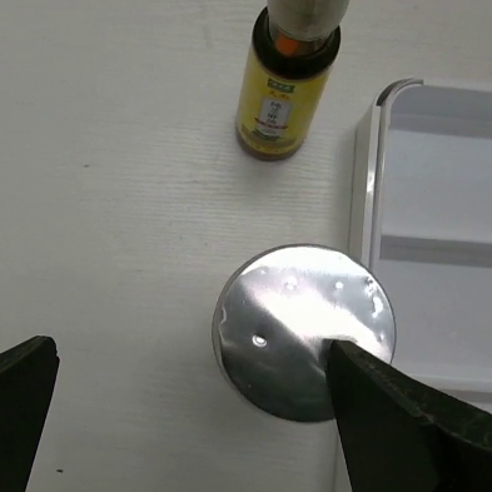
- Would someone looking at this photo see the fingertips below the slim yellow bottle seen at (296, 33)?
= yes
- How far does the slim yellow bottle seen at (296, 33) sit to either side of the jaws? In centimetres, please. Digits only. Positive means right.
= +3.7
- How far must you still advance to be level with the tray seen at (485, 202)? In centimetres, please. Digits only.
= 15.0
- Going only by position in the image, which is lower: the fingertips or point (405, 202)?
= the fingertips
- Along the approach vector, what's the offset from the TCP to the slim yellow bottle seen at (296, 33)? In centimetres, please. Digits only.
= 10.5
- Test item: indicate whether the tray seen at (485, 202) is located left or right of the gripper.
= right
